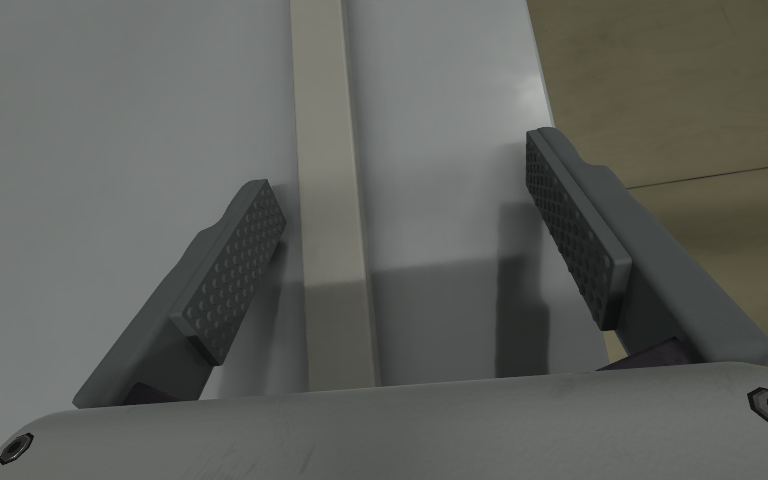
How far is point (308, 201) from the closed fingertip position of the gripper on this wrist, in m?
0.037

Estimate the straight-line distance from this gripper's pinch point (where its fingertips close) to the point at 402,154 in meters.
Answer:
0.025

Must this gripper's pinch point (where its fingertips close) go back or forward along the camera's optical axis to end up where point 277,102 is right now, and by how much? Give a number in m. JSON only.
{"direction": "forward", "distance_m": 0.039}

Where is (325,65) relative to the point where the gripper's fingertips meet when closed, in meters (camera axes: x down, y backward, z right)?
(-0.054, -0.020, -0.030)

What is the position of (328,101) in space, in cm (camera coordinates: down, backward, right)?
(-6.0, -16.0, -2.4)

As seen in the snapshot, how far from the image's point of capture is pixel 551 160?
10.9 cm

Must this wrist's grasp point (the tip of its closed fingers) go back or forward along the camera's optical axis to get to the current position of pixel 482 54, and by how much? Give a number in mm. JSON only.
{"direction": "forward", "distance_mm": 23}

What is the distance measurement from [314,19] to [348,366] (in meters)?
0.153

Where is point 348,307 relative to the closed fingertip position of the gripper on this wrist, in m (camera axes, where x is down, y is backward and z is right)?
(0.049, 0.005, -0.017)

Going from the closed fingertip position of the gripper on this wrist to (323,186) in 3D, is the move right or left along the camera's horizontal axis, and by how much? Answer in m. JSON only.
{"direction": "left", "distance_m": 0.029}

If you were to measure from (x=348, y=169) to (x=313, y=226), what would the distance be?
27 mm

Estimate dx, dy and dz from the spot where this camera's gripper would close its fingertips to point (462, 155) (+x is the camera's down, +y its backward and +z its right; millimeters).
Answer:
(-13, -15, 30)

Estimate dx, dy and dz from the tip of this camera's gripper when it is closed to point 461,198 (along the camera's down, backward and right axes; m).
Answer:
(0.006, -0.011, 0.028)

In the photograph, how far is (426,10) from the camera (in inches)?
7.01

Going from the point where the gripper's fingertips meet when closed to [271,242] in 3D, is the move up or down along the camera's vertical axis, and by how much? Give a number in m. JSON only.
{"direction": "down", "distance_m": 0.024}

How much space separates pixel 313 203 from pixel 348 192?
1.5cm

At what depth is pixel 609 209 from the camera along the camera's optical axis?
0.278 ft

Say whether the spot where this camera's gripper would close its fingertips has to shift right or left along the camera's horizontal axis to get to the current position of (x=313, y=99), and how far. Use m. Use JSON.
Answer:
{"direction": "left", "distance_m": 0.035}

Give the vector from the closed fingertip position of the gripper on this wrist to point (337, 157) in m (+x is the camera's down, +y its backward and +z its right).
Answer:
(-0.011, -0.009, -0.023)

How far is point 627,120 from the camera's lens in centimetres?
95.5
